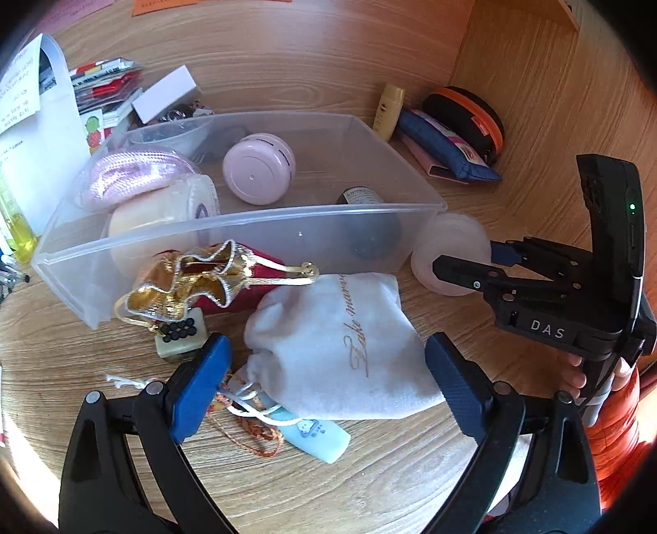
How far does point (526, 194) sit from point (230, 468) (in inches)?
18.22

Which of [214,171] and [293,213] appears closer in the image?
[293,213]

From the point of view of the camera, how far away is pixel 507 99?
257 millimetres

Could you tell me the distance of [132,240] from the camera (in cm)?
8.8

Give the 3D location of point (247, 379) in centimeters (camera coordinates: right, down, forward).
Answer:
(-3.8, 5.4, 10.6)

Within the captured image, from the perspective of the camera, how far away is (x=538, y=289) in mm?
104

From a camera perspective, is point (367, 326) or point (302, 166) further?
point (302, 166)

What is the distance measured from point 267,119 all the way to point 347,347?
212 millimetres

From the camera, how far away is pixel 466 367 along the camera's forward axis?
0.252ft

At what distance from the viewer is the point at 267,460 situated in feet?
0.335

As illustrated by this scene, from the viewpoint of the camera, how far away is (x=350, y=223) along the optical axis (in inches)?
5.22

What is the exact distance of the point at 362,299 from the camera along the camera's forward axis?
0.122 meters

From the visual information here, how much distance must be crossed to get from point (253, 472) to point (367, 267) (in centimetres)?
15.5

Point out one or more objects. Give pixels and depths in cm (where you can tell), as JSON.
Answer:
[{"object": "small tile", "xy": [180, 333], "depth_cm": 12.3}, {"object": "white pouch", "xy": [345, 348], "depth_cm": 10.6}, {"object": "clear bin", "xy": [263, 224]}, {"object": "red-and-gold pouch", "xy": [214, 279], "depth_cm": 8.9}, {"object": "pink round case", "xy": [258, 168], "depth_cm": 18.6}]

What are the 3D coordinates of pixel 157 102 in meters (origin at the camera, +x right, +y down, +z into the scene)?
(-0.181, -0.174, 0.178)

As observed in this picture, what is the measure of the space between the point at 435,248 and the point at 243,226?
0.129 meters

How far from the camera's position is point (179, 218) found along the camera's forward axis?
0.364ft

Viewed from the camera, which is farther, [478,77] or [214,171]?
[478,77]
